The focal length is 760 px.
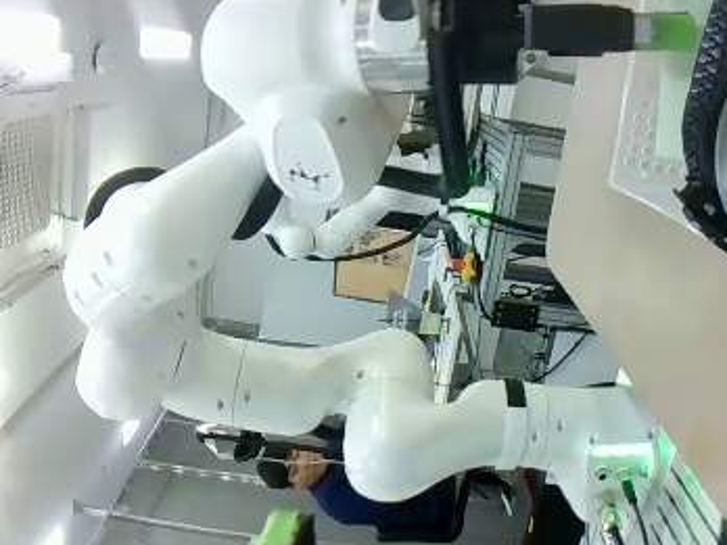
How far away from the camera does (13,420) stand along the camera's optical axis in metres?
3.001

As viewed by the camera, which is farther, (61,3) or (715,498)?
(61,3)

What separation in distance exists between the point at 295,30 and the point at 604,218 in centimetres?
46.7

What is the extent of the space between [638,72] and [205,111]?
493.4cm

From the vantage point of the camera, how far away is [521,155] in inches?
90.94

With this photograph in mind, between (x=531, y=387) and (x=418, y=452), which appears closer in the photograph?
(x=418, y=452)

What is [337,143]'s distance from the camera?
1.622 feet

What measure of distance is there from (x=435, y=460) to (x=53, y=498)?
3102mm

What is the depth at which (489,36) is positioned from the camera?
45.1 centimetres

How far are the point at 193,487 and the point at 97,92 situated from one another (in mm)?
2224

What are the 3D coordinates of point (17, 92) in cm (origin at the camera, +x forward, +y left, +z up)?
(268.4, 136.0, 69.5)

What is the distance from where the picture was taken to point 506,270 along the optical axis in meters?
2.250

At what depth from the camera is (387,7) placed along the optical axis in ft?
1.481

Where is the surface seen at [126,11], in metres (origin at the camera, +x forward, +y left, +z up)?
(3.637, 1.255, 1.341)

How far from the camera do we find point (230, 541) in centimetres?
381.9

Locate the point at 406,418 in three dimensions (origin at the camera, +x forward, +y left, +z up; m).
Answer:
(0.842, -0.047, -0.165)

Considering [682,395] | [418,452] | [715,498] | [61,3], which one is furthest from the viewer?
[61,3]

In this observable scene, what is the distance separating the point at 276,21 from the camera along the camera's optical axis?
472 mm

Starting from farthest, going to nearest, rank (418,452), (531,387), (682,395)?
(531,387) → (418,452) → (682,395)

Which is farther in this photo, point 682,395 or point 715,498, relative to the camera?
point 682,395

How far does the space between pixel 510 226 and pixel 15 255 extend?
198.7cm

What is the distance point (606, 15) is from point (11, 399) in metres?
3.056

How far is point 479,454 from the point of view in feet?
2.890
